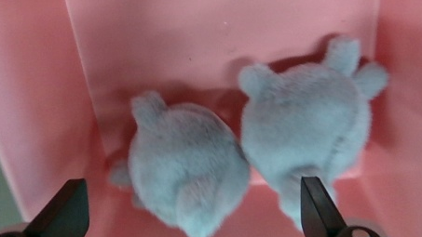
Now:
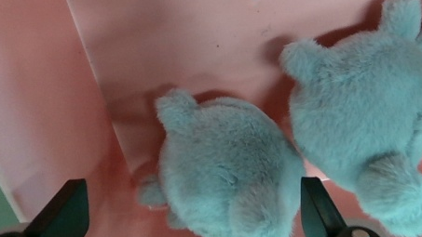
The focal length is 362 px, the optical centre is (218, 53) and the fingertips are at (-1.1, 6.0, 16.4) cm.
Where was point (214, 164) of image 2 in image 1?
[171, 158]
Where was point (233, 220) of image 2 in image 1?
[179, 205]
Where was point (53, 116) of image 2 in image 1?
[46, 104]
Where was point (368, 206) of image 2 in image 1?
[283, 205]
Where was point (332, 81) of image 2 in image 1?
[274, 102]
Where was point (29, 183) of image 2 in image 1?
[22, 157]
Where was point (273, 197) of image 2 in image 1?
[212, 190]
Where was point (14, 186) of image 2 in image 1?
[9, 157]
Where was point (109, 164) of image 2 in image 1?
[89, 148]
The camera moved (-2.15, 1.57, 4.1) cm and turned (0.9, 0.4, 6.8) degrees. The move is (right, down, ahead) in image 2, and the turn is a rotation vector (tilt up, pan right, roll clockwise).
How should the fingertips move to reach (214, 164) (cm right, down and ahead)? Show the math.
In image 1: (171, 158)
Lens distortion: small
With the camera's turn undone = (171, 158) rotated by (-0.9, -0.4, -6.8) degrees = (181, 169)
Parallax in x = 181 − 214 = -33 px
Pixels from centre = 181 − 218 = -37 px
Depth = (focal length × move right − pixels from centre × move ahead) / parallax = (362 × (-2.15) − (-37) × 4.1) / (-33) = (-778.3 − (-151.7)) / (-33) = -626.6 / (-33) = 19.0 cm
Right of the camera = (x − centre x) × depth / focal length = (214 − 218) × 19.0 / 362 = -0.2 cm
Down from the camera = (y − centre y) × depth / focal length = (164 − 53) × 19.0 / 362 = 5.8 cm
Offset = (right, down, depth) − fingertips = (-0.2, 5.8, 19.0) − (-1.1, 6.0, 16.4) = (0.9, -0.2, 2.6) cm
Between the fingers? no
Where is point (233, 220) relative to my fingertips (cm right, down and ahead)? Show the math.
In image 1: (179, 205)
Lens distortion: small
With the camera's turn undone = (179, 205) rotated by (-0.9, -0.4, -6.8) degrees = (195, 216)
Parallax in x = 195 − 233 = -38 px
Pixels from centre = 195 − 218 = -23 px
Depth = (focal length × move right − pixels from centre × move ahead) / parallax = (362 × (-2.15) − (-23) × 4.1) / (-38) = (-778.3 − (-94.3)) / (-38) = -684 / (-38) = 18.0 cm
Right of the camera = (x − centre x) × depth / focal length = (233 − 218) × 18.0 / 362 = 0.7 cm
Down from the camera = (y − centre y) × depth / focal length = (220 − 53) × 18.0 / 362 = 8.3 cm
Offset = (right, down, depth) − fingertips = (0.7, 8.3, 18.0) − (-1.1, 6.0, 16.4) = (1.8, 2.3, 1.6) cm
Between the fingers? no
